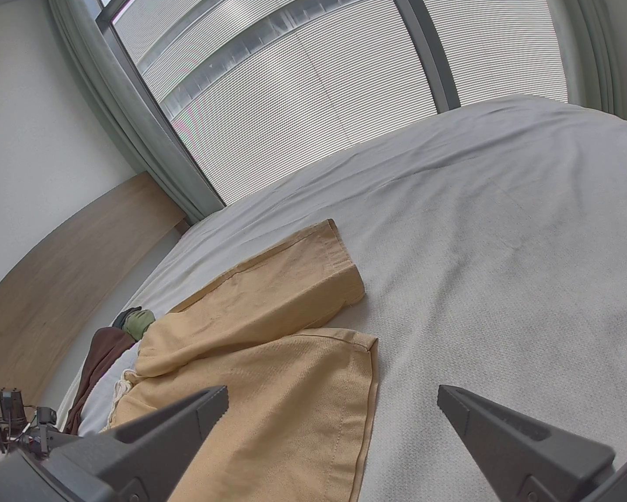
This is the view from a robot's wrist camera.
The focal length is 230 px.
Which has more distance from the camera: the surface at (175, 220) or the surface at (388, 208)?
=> the surface at (175, 220)
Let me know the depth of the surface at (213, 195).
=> 51.6 inches
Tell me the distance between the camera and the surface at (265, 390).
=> 7.3 inches
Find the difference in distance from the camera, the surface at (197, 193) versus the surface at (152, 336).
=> 37.1 inches
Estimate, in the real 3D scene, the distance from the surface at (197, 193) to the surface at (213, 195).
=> 3.7 inches
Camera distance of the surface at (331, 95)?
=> 40.4 inches
